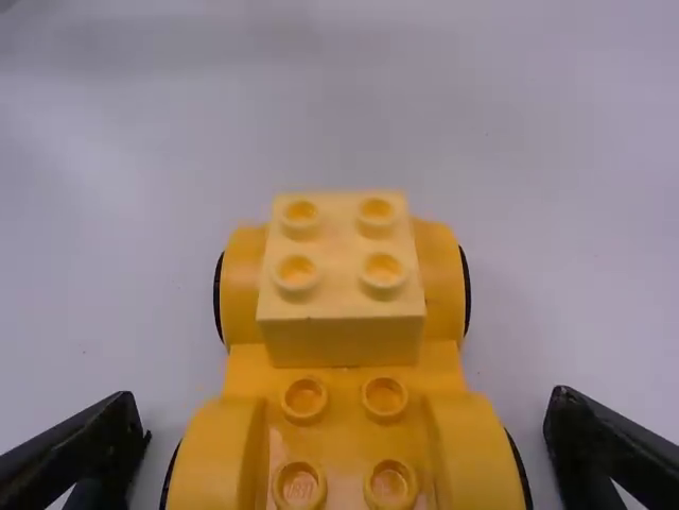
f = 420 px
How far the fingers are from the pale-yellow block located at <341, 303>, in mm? 31
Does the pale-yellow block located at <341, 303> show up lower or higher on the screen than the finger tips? higher
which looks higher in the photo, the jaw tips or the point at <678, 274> the point at <678, 274>
